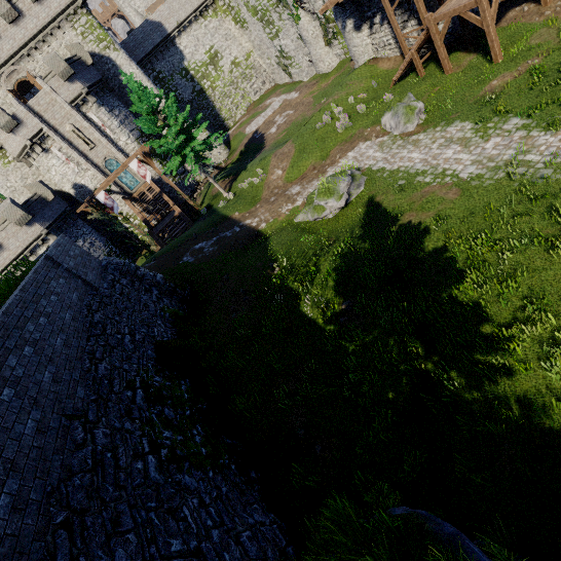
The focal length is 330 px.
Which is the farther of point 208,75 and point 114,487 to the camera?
point 208,75

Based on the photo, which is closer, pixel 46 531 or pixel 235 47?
pixel 46 531

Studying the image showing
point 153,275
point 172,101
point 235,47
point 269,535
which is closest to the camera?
point 269,535

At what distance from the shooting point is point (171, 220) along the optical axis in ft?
94.6

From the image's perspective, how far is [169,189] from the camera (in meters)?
38.1

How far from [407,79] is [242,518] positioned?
2549cm

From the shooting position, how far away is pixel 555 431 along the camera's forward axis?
255 inches

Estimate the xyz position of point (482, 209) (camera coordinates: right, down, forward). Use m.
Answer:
(7.03, -2.51, 11.10)

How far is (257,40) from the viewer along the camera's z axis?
43.7 meters

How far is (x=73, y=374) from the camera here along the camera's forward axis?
8.00 m

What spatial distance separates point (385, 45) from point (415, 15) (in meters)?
4.08

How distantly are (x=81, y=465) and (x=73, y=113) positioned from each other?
3630 cm

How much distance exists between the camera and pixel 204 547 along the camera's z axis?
6068mm

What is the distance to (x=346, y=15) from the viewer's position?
82.7 ft

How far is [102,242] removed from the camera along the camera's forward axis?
35.4 meters

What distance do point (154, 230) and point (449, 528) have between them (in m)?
29.9

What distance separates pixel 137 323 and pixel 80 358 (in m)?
3.61

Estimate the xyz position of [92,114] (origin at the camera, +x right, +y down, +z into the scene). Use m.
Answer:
(-18.47, -16.49, 32.81)

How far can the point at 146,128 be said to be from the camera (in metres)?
24.6

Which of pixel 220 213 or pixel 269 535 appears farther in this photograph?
pixel 220 213

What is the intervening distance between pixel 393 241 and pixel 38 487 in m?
11.6

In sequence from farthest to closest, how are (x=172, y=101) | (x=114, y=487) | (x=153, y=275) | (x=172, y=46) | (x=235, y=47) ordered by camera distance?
(x=235, y=47)
(x=172, y=46)
(x=172, y=101)
(x=153, y=275)
(x=114, y=487)

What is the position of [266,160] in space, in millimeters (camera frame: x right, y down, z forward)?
(-1126, -10162, 27531)
